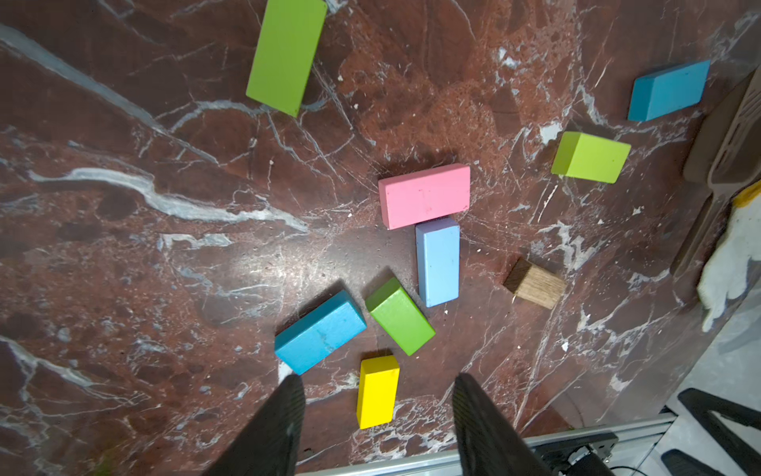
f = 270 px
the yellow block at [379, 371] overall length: 62 mm.
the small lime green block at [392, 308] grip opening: 29 mm.
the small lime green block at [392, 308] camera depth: 198 mm.
